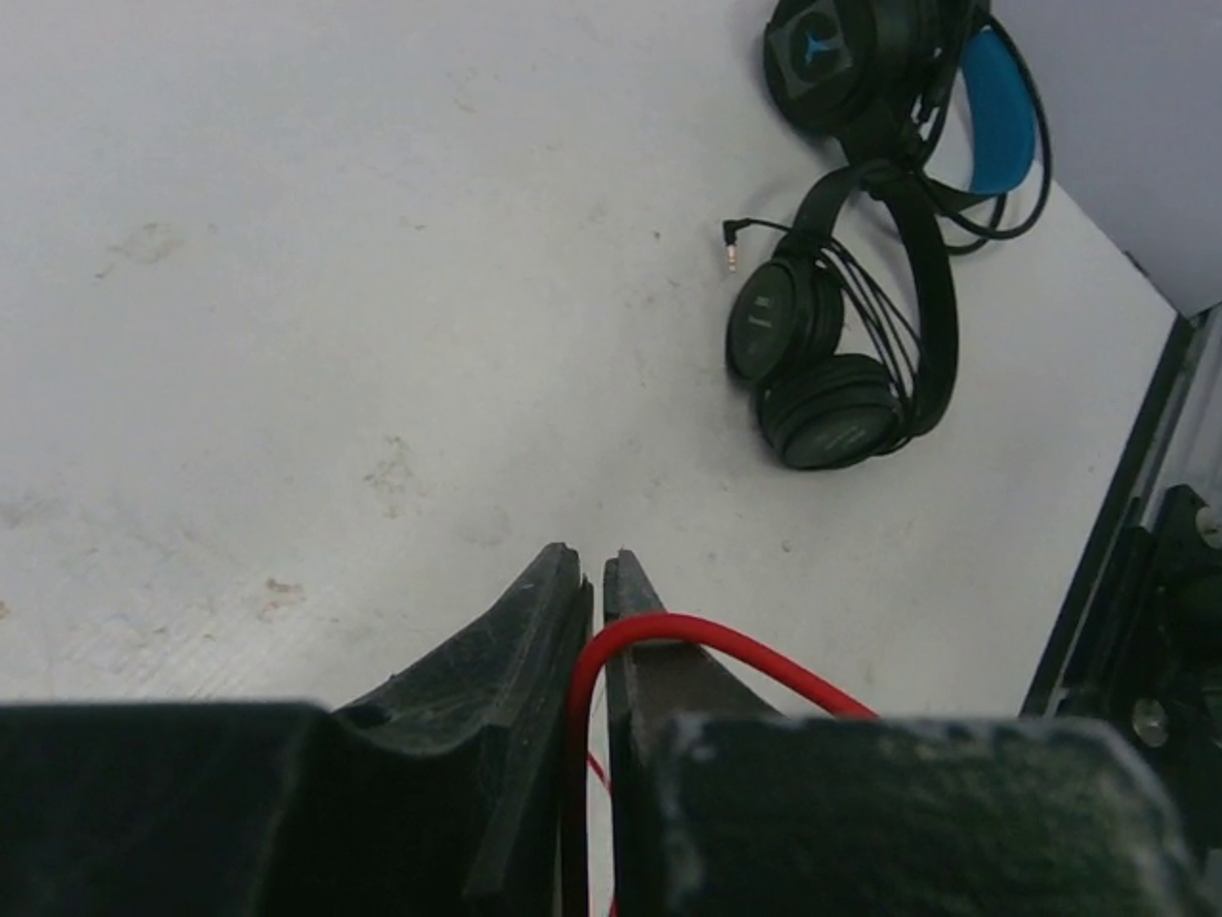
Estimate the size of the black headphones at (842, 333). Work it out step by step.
Actual size ≈ 14.4 cm
Edges: (811, 190), (869, 457)
Size in the image = √((869 − 811)² + (457 − 190)²) = 273 px
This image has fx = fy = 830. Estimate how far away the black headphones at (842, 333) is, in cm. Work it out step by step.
Depth = focal length × actual size ÷ size in the image = 830 × 14.4 ÷ 273 = 43.8 cm
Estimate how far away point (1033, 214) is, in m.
0.546
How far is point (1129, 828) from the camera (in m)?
0.031
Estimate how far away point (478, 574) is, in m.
0.371
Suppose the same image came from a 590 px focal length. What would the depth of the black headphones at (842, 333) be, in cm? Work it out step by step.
Depth = focal length × actual size ÷ size in the image = 590 × 14.4 ÷ 273 = 31.1 cm
